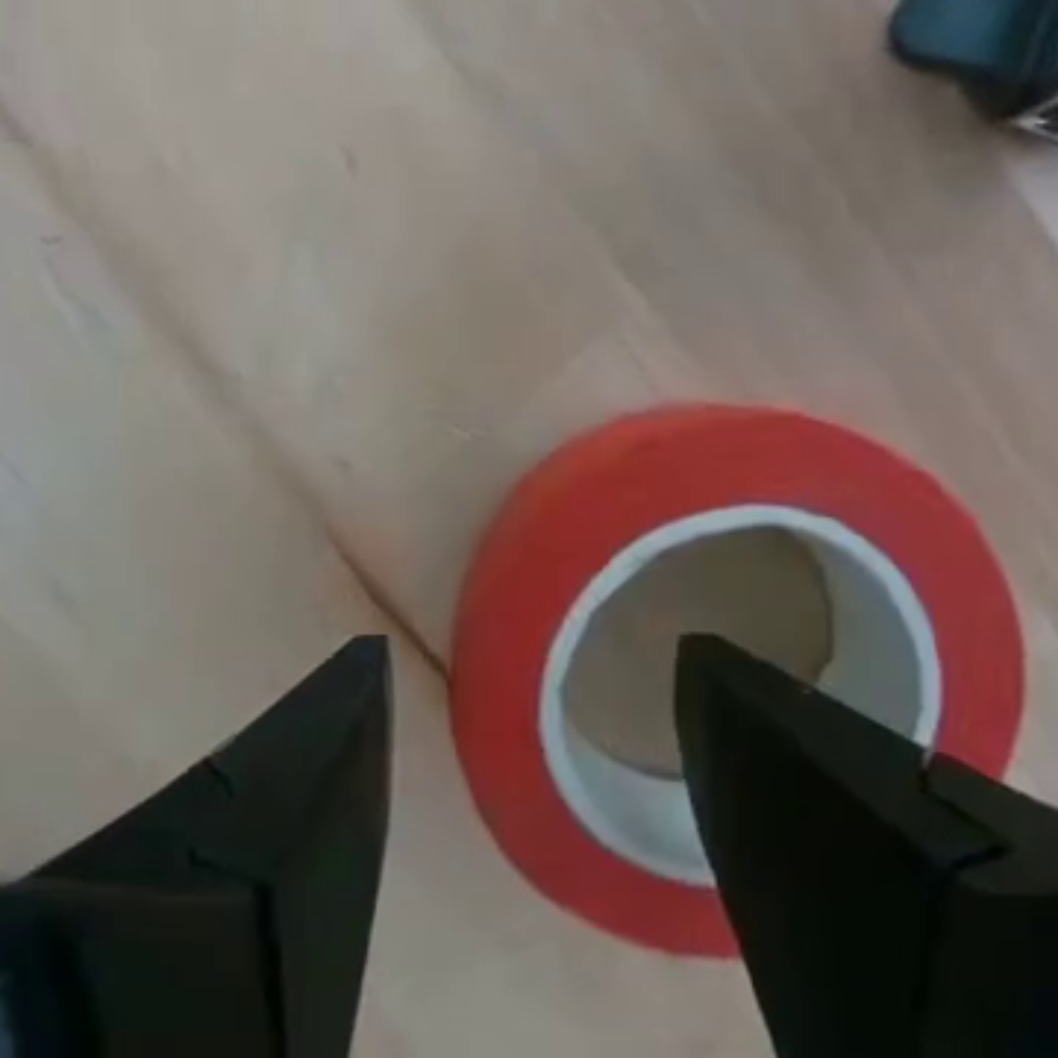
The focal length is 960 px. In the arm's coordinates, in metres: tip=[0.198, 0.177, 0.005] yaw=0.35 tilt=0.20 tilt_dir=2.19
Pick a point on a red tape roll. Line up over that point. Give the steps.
Red tape roll: at (689, 471)
Spot straight below the gripper: (556, 683)
Offset right in the picture ≈ 0.014 m
Offset up in the picture ≈ 0.025 m
Picture right, in the arm's axes = (cos(yaw), sin(yaw)) = (cos(0.35), sin(0.35)) = (0.939, 0.343)
Picture up, in the arm's axes = (-sin(yaw), cos(yaw)) = (-0.343, 0.939)
Move = offset right × picture right + offset up × picture up = 0.014 × (0.939, 0.343) + 0.025 × (-0.343, 0.939) = (0.005, 0.028) m
Goal = tip + move = (0.198, 0.177) + (0.005, 0.028) = (0.203, 0.205) m
Length of the move = √(0.005² + 0.028²) = 0.028 m
Already lined up (within 0.02 m)? 0.028 ≥ 0.02, so no
